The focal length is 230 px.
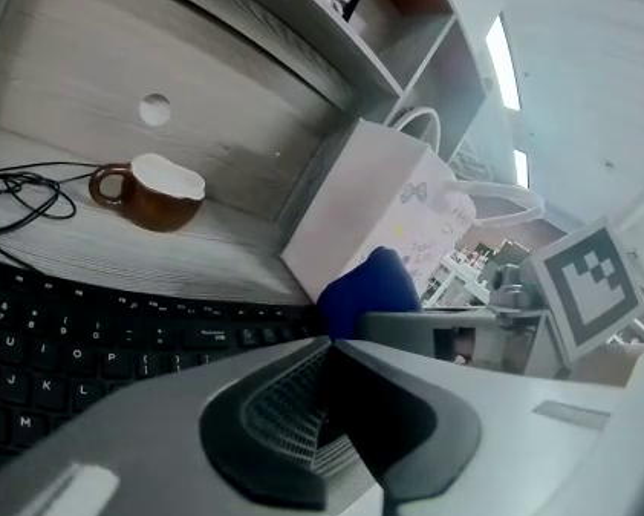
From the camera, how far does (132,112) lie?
9.93 inches

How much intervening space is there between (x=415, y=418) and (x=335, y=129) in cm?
47.5

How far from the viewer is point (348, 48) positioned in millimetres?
251

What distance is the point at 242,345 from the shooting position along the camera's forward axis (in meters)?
0.165

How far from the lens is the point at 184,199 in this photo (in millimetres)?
234

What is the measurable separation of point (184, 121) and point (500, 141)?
446.9 centimetres

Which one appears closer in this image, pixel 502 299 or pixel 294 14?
pixel 502 299

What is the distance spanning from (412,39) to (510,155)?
441.2 cm

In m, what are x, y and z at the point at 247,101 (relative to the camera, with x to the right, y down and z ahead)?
(-0.131, -0.264, 0.331)

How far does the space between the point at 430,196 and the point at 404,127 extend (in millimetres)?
288

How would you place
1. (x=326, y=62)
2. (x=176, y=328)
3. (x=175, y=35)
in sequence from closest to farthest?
(x=176, y=328) → (x=175, y=35) → (x=326, y=62)

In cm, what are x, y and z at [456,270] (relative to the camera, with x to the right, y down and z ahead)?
(141.1, 15.5, 222.7)

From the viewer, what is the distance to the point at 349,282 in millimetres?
201

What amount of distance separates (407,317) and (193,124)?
0.409 metres

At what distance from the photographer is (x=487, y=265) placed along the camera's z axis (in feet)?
6.569

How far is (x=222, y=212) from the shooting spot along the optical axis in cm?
39.8

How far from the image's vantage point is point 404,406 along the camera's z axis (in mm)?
66

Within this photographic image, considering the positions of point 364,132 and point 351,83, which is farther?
point 351,83

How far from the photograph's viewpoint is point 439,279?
7.911ft

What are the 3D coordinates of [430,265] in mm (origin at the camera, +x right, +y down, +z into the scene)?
(204, 18, 412)

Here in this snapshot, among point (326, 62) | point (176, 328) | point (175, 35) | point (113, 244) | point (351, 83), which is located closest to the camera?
point (176, 328)

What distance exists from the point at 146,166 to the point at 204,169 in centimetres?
16.6
